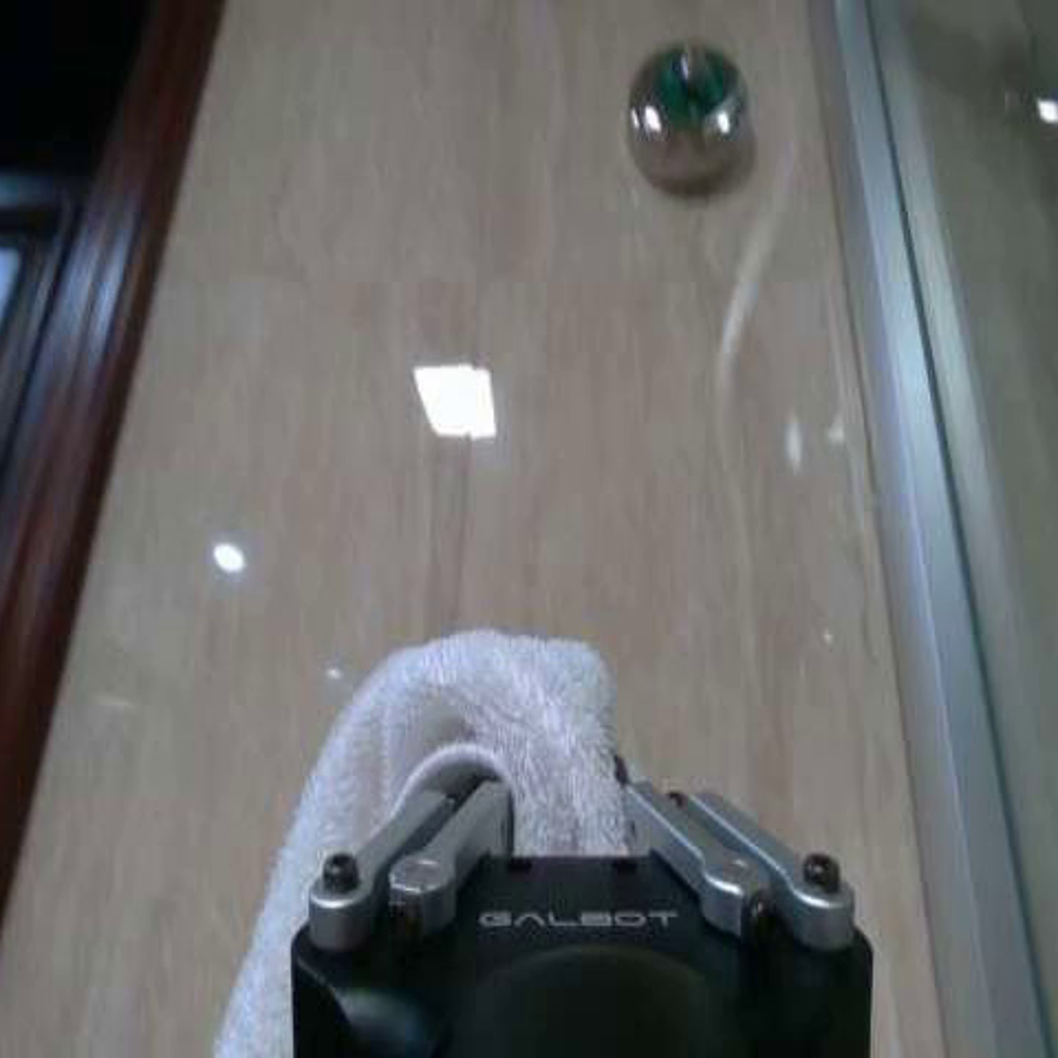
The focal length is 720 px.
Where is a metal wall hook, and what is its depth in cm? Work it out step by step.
Pixel: (691, 109)
Edges: (629, 123), (745, 111)
Apparent span = √((745 − 629)² + (123 − 111)²) = 117 px
Real span ≈ 8.2 cm
Distance from the camera = focal length × real span ÷ apparent span = 720 × 8.2 ÷ 117 = 50.5 cm
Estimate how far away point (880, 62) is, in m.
0.525
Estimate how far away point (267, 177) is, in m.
0.559
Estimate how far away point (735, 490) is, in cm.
44.7
